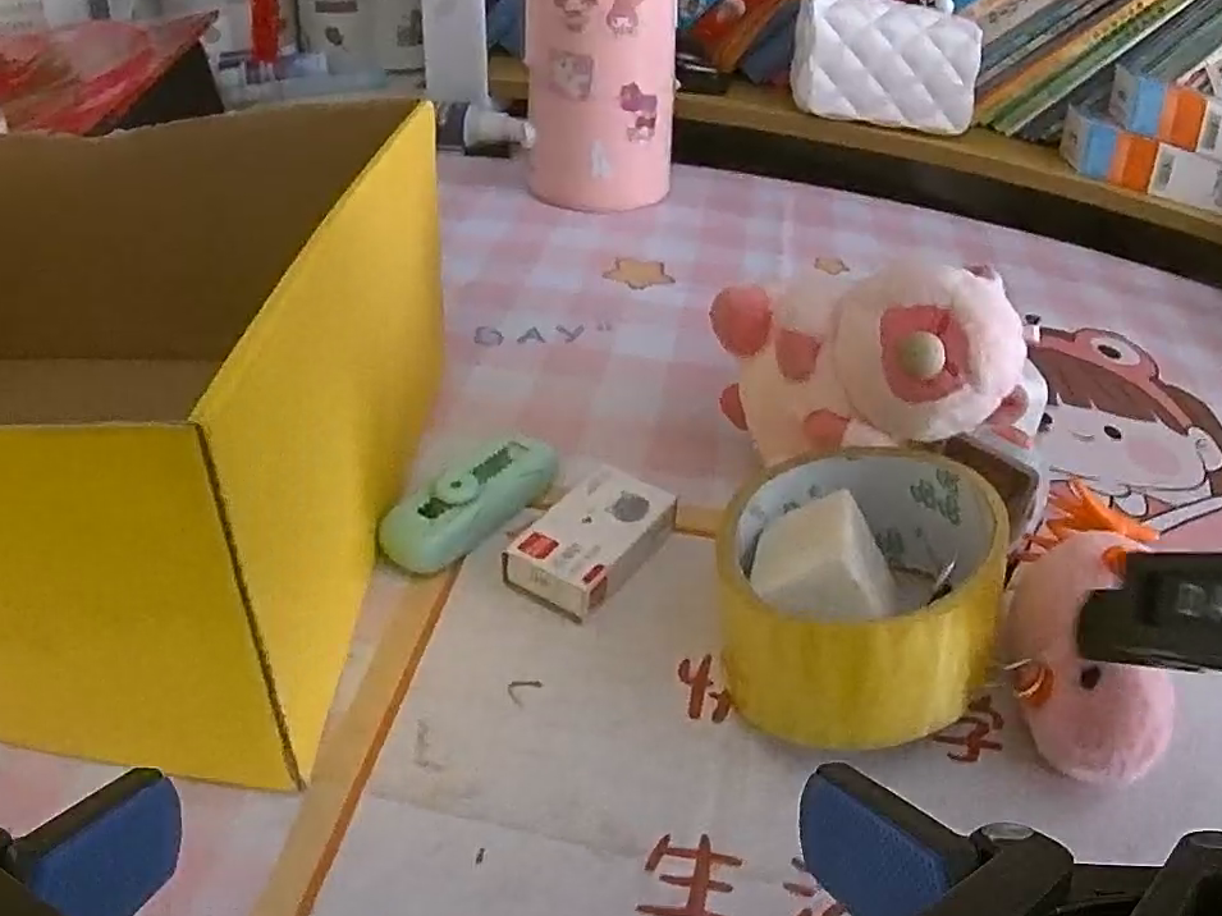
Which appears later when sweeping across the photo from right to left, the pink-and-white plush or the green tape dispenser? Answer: the green tape dispenser
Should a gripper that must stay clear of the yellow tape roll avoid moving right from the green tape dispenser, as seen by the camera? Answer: yes
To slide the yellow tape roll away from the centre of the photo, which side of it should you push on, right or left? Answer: left
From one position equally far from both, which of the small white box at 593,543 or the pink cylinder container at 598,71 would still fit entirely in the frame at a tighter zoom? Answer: the small white box
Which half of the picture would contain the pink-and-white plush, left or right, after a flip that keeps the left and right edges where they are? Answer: right
